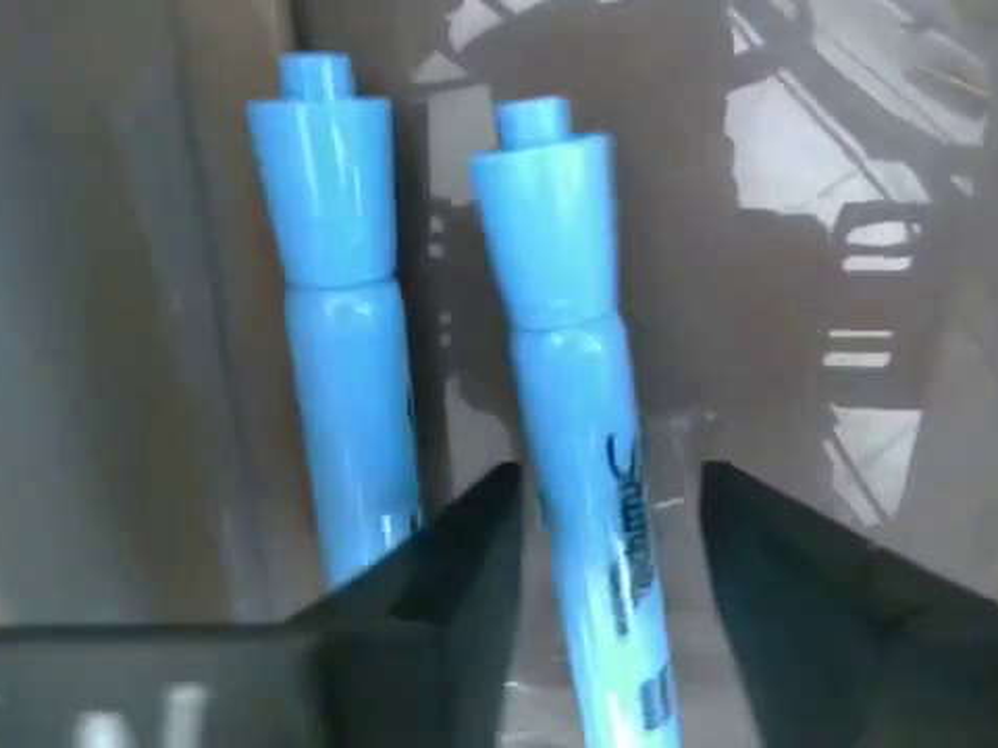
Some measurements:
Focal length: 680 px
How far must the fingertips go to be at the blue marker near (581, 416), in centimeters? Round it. 3 cm
